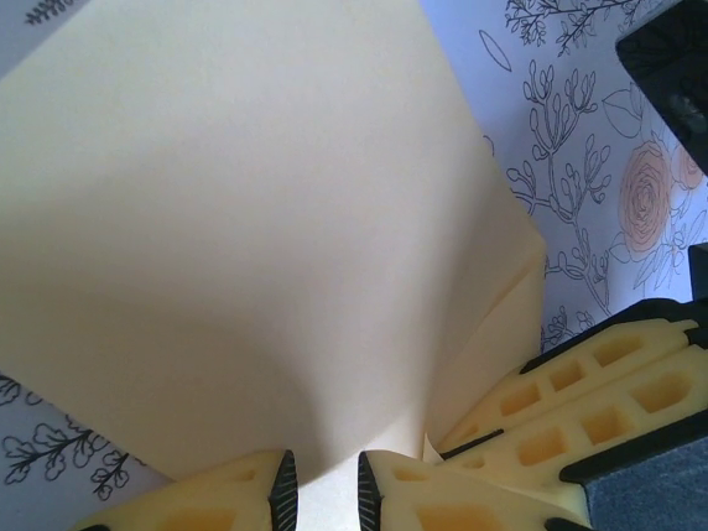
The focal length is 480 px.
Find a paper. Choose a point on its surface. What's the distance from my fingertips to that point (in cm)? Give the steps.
Where the fingertips would meet: pixel (326, 471), depth ~ 9.4 cm
Paper: pixel (202, 225), depth ~ 7.9 cm
Ahead = object depth - fingertip depth = 7.9 - 9.4 = -1.5 cm
Right of the fingertips ~ -2.1 cm
Down from the fingertips ~ -4.6 cm
Distance = sqrt(ahead**2 + right**2 + down**2) = sqrt((-1.5)**2 + (-2.1)**2 + (-4.6)**2) = 5.3 cm
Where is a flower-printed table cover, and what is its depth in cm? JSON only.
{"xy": [612, 189], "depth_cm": 15.3}
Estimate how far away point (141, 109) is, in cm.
7.2
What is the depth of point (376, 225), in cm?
9.9
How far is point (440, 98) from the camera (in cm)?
10.5
